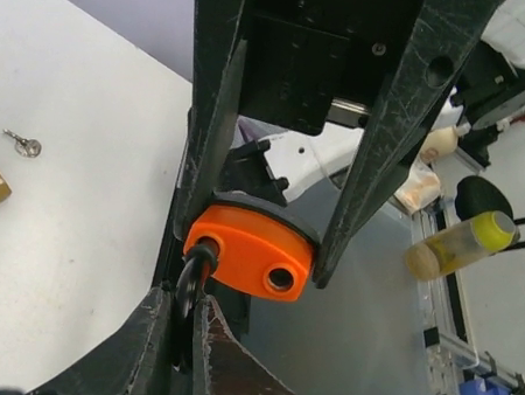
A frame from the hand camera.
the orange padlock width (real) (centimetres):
4
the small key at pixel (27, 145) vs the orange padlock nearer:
orange padlock
